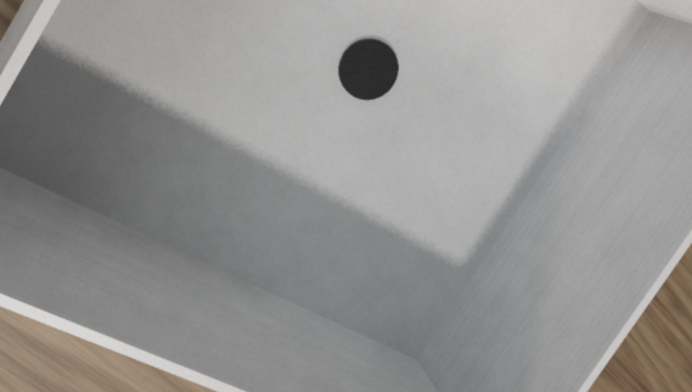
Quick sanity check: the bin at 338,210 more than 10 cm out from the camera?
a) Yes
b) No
a
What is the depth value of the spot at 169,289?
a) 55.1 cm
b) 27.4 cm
b
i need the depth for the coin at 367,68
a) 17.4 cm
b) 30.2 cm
b
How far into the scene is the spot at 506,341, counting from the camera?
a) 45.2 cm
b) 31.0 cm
b
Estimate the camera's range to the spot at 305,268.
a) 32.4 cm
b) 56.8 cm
a
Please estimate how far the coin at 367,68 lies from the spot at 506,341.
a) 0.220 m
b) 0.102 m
b
